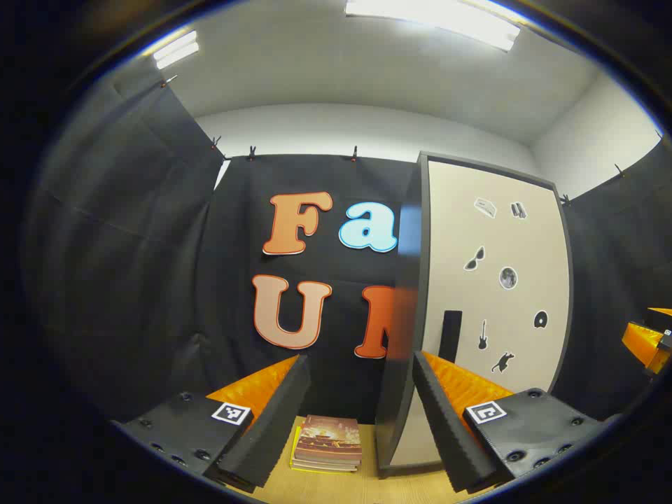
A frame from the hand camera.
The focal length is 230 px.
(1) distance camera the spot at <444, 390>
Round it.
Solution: Its depth is about 0.08 m.
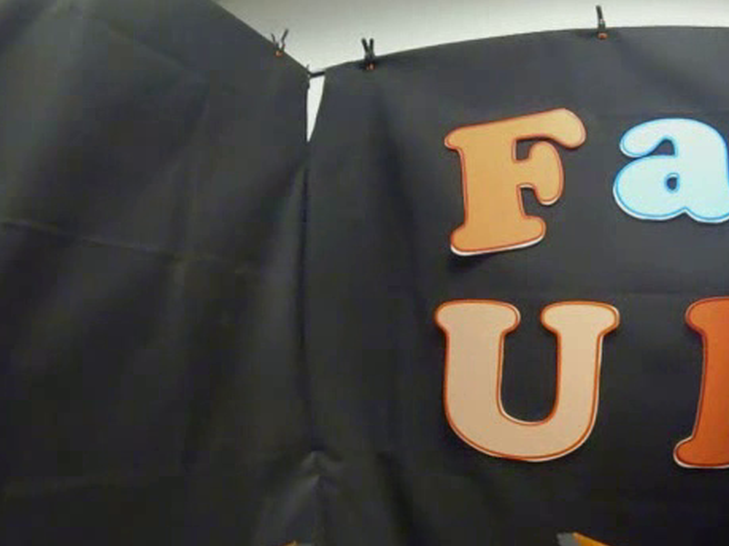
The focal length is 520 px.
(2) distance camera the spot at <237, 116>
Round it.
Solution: Its depth is about 0.93 m.
